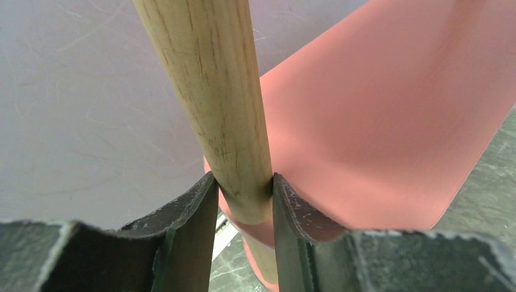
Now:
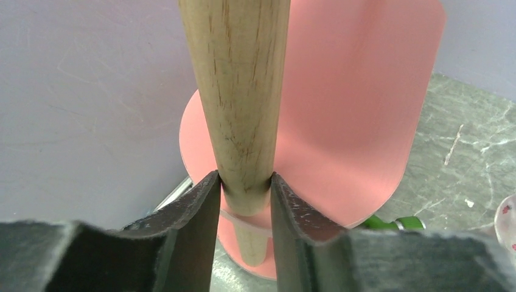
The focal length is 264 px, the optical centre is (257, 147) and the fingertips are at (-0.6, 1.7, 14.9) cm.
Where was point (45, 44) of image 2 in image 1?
[74, 95]
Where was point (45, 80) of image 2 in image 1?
[74, 129]
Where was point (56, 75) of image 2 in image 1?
[84, 124]
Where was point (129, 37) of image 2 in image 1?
[158, 79]
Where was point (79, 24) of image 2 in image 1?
[107, 72]
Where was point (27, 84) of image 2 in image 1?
[57, 135]
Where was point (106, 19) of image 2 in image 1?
[134, 64]
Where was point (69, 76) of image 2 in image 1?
[98, 123]
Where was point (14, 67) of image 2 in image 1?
[45, 119]
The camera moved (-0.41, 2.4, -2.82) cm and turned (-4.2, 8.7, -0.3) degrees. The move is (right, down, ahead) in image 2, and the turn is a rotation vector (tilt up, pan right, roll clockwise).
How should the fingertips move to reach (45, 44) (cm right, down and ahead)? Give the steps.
Match in image 1: (74, 95)
Lens distortion: small
Without the rotation = (74, 95) rotated by (4.2, -8.7, 0.3) degrees = (3, 65)
Parallax in x = 3 - 45 = -42 px
Pixels from centre = 3 - 257 = -254 px
Depth = (focal length · move right - pixels from centre · move ahead) / parallax = (264 · (-0.41) - (-254) · (-2.82)) / (-42) = (-108.24 - 716.28) / (-42) = -824.52 / (-42) = 19.6 cm
Right of the camera ≈ -16.0 cm
Down from the camera ≈ -7.8 cm
Offset = (right, down, depth) - fingertips = (-16.0, -7.8, 19.6) - (-0.6, 1.7, 14.9) = (-15.4, -9.5, 4.7) cm
Between the fingers? no
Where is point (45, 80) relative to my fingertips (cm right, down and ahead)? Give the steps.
Match in image 1: (74, 129)
Lens distortion: small
Without the rotation = (74, 129) rotated by (4.2, -8.7, 0.3) degrees = (5, 104)
Parallax in x = 5 - 45 = -40 px
Pixels from centre = 5 - 257 = -252 px
Depth = (focal length · move right - pixels from centre · move ahead) / parallax = (264 · (-0.41) - (-252) · (-2.82)) / (-40) = (-108.24 - 710.64) / (-40) = -818.88 / (-40) = 20.5 cm
Right of the camera ≈ -16.7 cm
Down from the camera ≈ -5.3 cm
Offset = (right, down, depth) - fingertips = (-16.7, -5.3, 20.5) - (-0.6, 1.7, 14.9) = (-16.1, -7.0, 5.6) cm
Between the fingers? no
